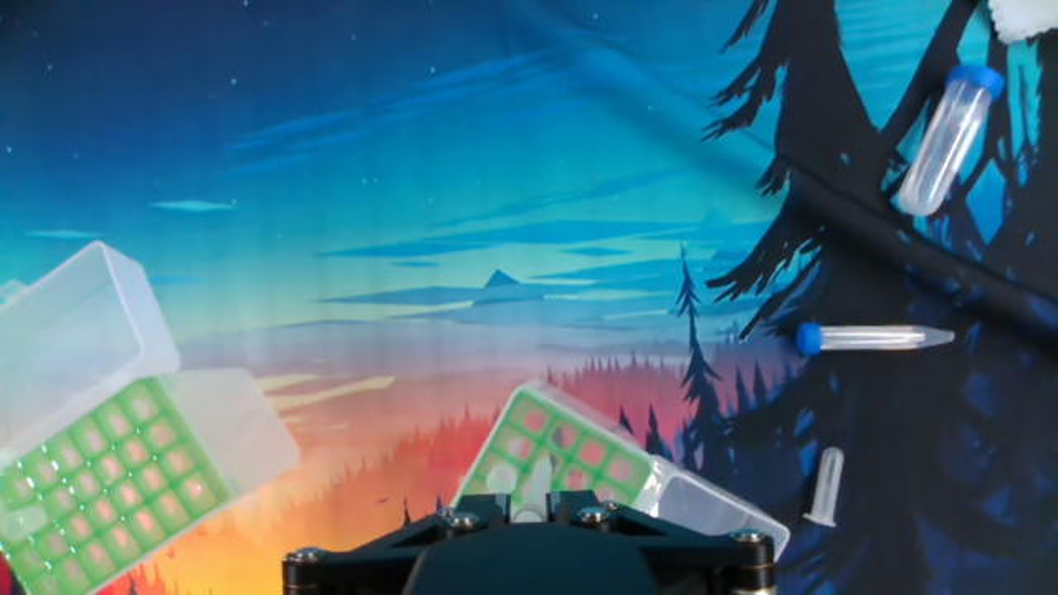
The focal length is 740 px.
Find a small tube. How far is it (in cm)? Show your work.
Position in the image: (976, 85)
Edge pixels: (928, 129), (967, 150)
Apparent size = √((967 - 928)² + (150 - 129)²) = 44 px
True size ≈ 2.9 cm
Distance = focal length · true size / apparent size = 740 · 2.9 / 44 = 48.8 cm
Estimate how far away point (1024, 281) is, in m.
0.527
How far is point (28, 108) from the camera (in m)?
0.558
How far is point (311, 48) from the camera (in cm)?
55.1
